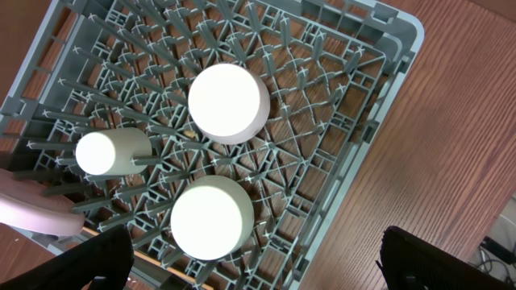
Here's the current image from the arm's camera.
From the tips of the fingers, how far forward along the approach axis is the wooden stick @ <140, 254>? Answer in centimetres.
About 23 cm.
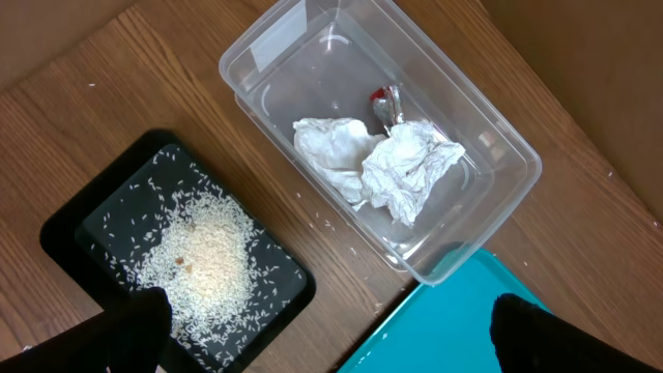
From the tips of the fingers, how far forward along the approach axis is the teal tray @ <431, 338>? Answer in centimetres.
About 23 cm.
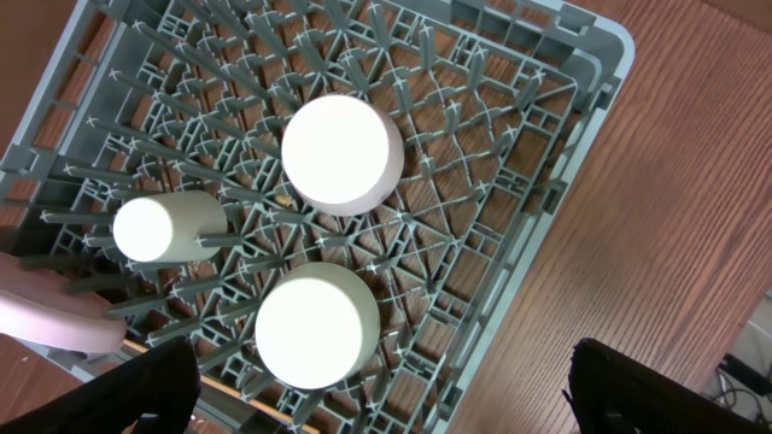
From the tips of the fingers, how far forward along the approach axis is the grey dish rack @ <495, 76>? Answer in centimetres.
About 37 cm.
